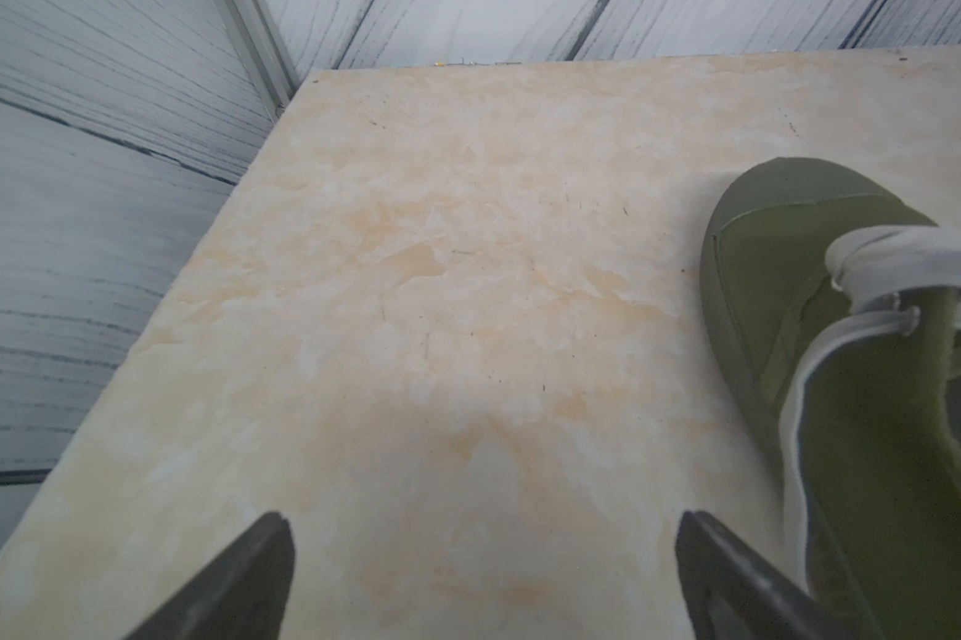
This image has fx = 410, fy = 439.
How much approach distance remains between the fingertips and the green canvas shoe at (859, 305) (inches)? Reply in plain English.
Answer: The approach depth from the fingertips to the green canvas shoe at (859, 305) is about 2.0 in.
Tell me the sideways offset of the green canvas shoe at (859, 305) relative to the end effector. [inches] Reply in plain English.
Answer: For the fingers to line up with the green canvas shoe at (859, 305), the hand should shift 4.8 in right.
